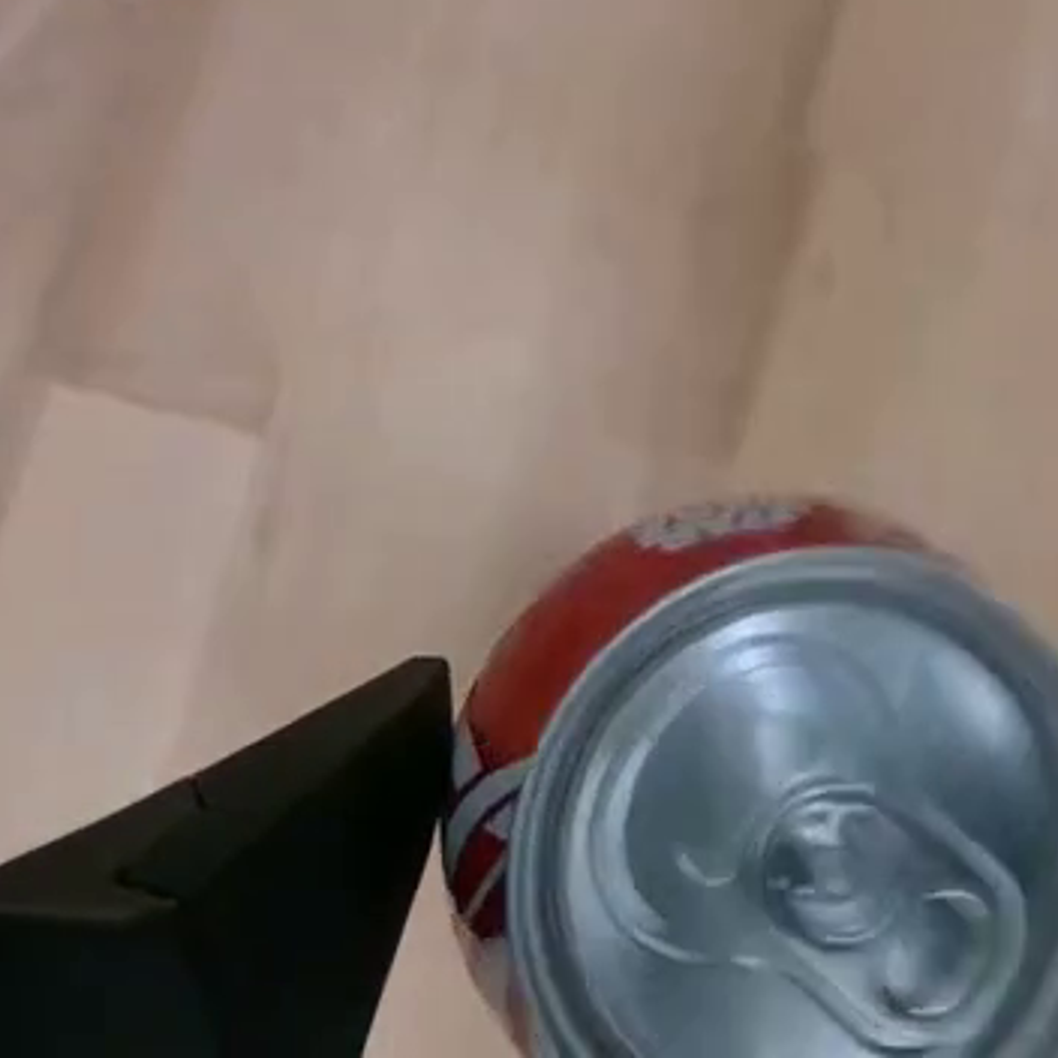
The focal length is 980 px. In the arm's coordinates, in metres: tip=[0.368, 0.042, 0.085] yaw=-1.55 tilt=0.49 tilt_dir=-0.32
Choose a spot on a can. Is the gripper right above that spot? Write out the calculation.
Can: pixel (785, 834)
Where the gripper would land: (773, 689)
Gap right in the picture ≈ -0.006 m
Gap up in the picture ≈ -0.011 m
Picture right, in the arm's axes = (cos(yaw), sin(yaw)) = (cos(-1.55), sin(-1.55)) = (0.021, -1.000)
Picture up, in the arm's axes = (-sin(yaw), cos(yaw)) = (1.000, 0.021)
Move = gap right · picture right + gap up · picture up = -0.006 · (0.021, -1.000) + (-0.011) · (1.000, 0.021) = (-0.011, 0.006) m
New position = tip + move = (0.368, 0.042) + (-0.011, 0.006) = (0.357, 0.048) m
Length of the move = √((-0.011)² + 0.006²) = 0.013 m
Lined up (within 0.02 m)? 0.013 < 0.02, so yes
